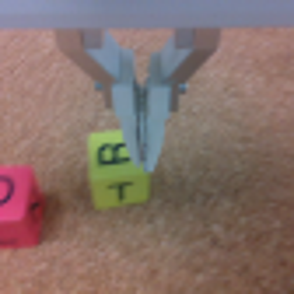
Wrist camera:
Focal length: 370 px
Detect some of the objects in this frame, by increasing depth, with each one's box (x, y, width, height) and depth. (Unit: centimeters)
pink letter cube: [0, 168, 46, 80], 19.9 cm
yellow-green letter cube: [88, 130, 62, 80], 21.3 cm

